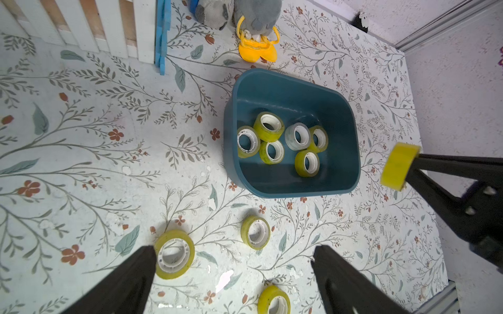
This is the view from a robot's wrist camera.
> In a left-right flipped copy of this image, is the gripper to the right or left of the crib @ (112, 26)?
left
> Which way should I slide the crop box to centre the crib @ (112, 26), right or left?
left
